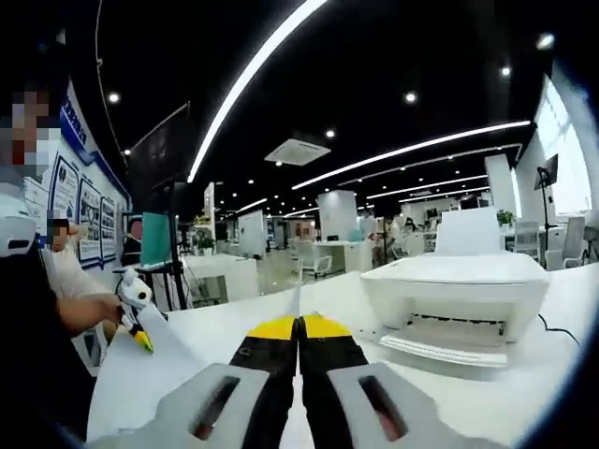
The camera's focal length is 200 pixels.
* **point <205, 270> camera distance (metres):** 1.87
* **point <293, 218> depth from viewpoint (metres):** 5.46
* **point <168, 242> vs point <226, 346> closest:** point <226, 346>
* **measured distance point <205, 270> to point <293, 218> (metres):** 3.75
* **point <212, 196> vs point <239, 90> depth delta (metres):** 1.80
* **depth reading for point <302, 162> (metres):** 3.85
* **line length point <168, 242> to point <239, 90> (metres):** 1.73
